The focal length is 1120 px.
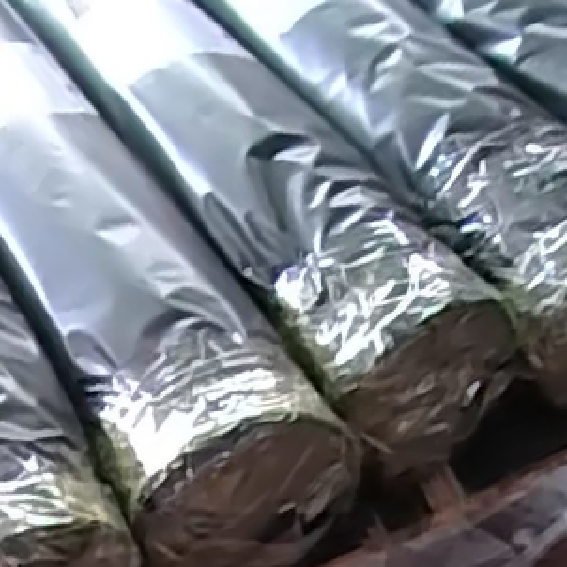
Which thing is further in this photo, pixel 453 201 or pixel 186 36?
pixel 186 36

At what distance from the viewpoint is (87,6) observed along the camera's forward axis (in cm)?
86.0

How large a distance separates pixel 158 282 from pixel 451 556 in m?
0.75

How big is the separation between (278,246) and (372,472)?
125 mm

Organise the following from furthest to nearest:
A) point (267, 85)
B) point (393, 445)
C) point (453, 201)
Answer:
point (267, 85) → point (453, 201) → point (393, 445)

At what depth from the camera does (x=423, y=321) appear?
20.84 inches

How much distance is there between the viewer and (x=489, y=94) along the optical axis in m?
0.65

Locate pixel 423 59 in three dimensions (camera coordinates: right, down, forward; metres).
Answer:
(0.083, -0.134, 0.675)

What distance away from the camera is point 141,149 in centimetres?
66.0

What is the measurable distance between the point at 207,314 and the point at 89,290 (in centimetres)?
7.6

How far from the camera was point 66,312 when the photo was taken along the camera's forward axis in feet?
1.84

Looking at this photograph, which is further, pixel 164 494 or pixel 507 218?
pixel 507 218

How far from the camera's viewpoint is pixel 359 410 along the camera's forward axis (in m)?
0.55

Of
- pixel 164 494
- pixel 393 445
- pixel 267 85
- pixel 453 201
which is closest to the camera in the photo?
pixel 164 494

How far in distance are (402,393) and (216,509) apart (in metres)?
0.11

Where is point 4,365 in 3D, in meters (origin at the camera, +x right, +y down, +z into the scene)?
(-0.131, 0.039, 0.519)

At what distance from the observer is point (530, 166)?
0.61 metres

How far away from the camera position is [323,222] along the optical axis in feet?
1.91

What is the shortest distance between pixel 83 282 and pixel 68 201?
52 millimetres

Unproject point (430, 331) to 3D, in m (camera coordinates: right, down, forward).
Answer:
(0.069, 0.023, 0.534)

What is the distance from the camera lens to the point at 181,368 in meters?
0.51

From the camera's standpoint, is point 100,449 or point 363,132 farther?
point 363,132

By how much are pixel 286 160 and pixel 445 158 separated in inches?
3.59
